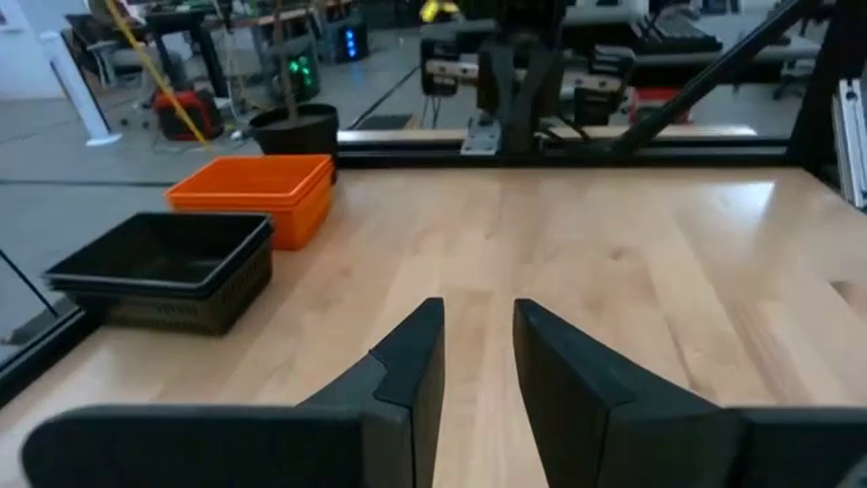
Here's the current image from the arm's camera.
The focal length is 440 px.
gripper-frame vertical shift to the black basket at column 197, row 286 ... 8.3 centimetres down
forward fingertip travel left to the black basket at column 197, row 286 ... 20.0 centimetres
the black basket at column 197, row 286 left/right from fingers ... 19.1 centimetres to the left
